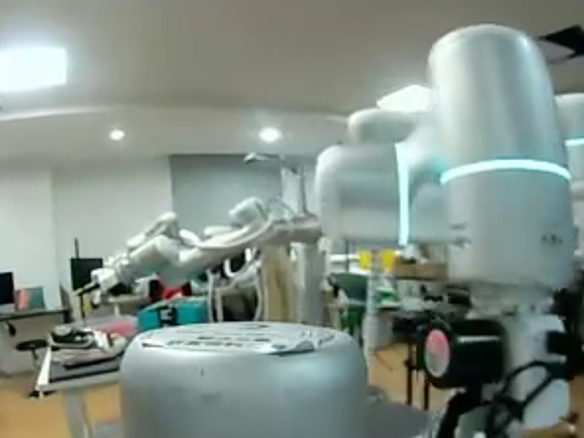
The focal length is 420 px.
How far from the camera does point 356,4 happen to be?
8.233ft

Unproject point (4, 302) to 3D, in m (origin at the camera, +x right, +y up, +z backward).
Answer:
(-3.021, -0.757, -3.597)

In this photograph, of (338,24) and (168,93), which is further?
(168,93)

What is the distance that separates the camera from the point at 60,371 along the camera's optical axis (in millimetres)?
1160

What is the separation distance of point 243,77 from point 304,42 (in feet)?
2.435

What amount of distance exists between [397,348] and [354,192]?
13.274 feet

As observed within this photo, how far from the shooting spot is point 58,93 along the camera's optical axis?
3.061m

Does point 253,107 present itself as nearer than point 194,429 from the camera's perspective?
No

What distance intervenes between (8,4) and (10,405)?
3212mm

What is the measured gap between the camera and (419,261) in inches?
172.09

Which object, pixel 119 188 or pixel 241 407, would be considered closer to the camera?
pixel 241 407

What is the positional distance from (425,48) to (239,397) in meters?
3.542

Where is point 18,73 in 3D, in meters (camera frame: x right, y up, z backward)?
(-1.935, 1.185, -2.480)

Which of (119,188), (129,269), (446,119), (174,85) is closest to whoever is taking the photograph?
(446,119)

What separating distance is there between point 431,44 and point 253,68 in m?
1.460

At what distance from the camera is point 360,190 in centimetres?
37.1

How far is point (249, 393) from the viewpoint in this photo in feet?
0.205

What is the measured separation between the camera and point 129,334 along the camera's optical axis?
4.827ft

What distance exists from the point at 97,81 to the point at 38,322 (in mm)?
2696

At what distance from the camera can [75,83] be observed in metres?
2.988

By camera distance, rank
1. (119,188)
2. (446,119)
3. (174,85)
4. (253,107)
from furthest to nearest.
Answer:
(119,188), (253,107), (174,85), (446,119)

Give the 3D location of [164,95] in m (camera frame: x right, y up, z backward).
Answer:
(-1.128, 1.174, -3.621)

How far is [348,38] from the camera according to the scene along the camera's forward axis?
297.9cm
